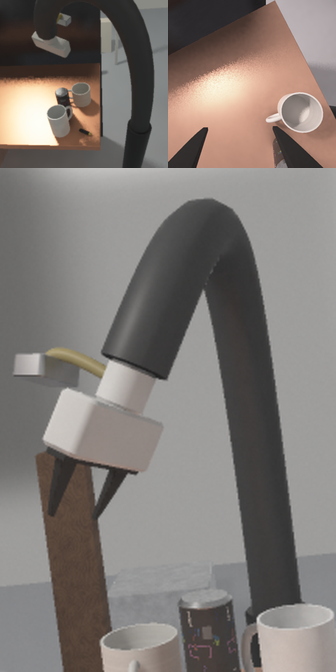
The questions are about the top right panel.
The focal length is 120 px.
Q1. Tell me if the mug @ (299,112) is beyond 19 centimetres from the camera.
A1. yes

Q2. Which would the camera see as farther away: point (321,84) or point (240,56)?
A2. Point (321,84) is the more distant one.

Q3. Guess how far point (299,88) is from the lens.
A3. The camera is 34.5 centimetres from point (299,88).

Q4. Please compute the straight-line distance between point (240,56) and the mug @ (299,112).
A4. Around 23.5 centimetres.

Q5. What's the z-distance of point (236,31) from the camera?
A5. 38.9 centimetres.

